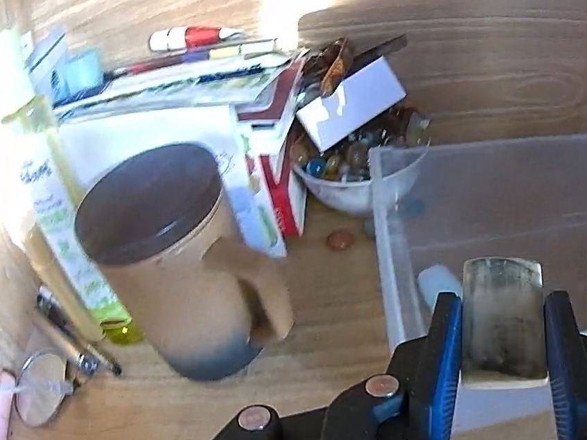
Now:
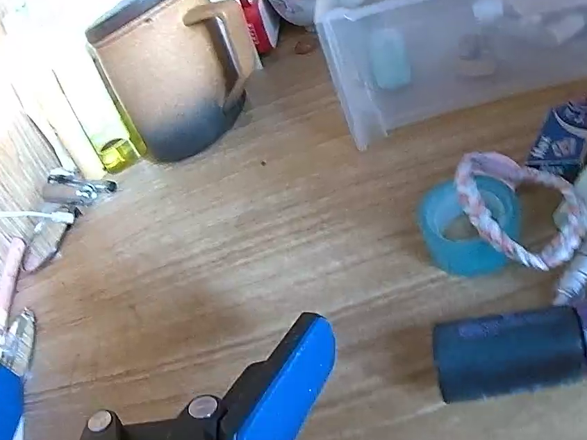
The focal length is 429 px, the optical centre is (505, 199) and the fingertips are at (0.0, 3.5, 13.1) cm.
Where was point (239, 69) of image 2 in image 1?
[269, 315]
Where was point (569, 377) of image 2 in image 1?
out of view
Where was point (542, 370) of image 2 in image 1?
out of view
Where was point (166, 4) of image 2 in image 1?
[187, 238]
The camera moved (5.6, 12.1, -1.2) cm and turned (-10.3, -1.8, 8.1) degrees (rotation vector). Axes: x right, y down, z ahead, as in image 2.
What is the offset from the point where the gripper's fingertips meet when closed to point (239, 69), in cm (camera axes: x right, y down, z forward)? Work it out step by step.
Match in image 1: (269, 315)
Lens distortion: too large to triangulate
Depth by eye ≈ 20.6 cm
Right of the camera ≈ -15.5 cm
Down from the camera ≈ -7.6 cm
Offset = (right, down, depth) - fingertips = (-15.5, -7.6, 20.6) - (0.0, 3.5, 13.1) = (-15.5, -11.1, 7.5) cm
Would closing now pinch that exact spot? no
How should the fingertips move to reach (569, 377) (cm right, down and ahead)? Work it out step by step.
Match in image 1: out of view, so can't triangulate
Depth by eye ≈ 11.8 cm
Right of the camera ≈ 1.9 cm
Down from the camera ≈ 5.3 cm
Offset = (right, down, depth) - fingertips = (1.9, 5.3, 11.8) - (0.0, 3.5, 13.1) = (1.9, 1.8, -1.3) cm
Would closing now pinch that exact spot? maybe
